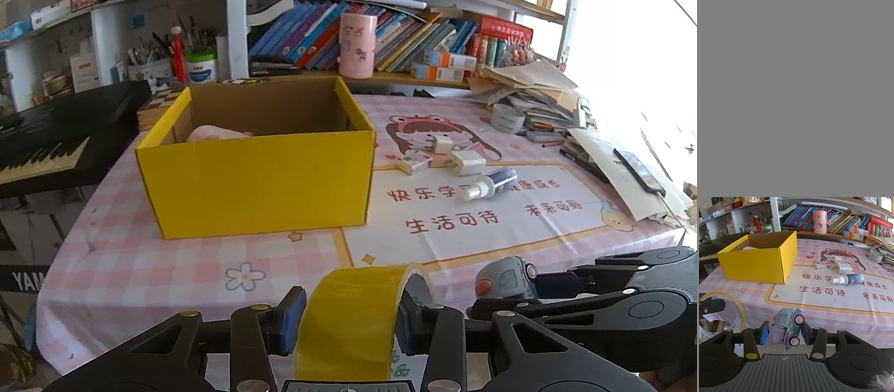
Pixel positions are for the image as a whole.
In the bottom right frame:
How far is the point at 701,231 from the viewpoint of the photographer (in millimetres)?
873

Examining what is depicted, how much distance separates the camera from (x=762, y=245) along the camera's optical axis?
45.8cm

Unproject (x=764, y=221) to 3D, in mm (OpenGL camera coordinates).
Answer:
(-252, 620, -779)

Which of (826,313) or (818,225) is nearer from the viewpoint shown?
(826,313)

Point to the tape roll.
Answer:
(719, 317)

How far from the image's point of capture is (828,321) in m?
0.249

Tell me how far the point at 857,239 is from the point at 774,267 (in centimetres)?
64.2

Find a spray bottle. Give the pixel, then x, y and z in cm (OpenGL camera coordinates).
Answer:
[848,278], at (15.8, 4.7, -30.8)

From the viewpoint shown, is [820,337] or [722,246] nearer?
[820,337]

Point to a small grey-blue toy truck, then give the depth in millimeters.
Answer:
(788, 327), 125 millimeters

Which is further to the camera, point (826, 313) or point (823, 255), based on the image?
point (823, 255)

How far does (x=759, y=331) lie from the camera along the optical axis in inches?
3.77

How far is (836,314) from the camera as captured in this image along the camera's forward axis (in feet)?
0.832

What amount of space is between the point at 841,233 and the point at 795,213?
0.349m

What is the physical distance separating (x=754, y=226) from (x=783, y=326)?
37.97 inches

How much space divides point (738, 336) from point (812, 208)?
2.641 ft

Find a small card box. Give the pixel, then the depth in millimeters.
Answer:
[821,265], 384 millimeters

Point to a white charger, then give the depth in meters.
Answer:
(843,267), 0.354 meters

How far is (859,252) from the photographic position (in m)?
0.530

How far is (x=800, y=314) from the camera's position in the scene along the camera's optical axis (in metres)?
0.132

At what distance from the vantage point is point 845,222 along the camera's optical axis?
59.2 cm

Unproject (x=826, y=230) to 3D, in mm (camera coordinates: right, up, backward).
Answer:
(204, 413, -622)
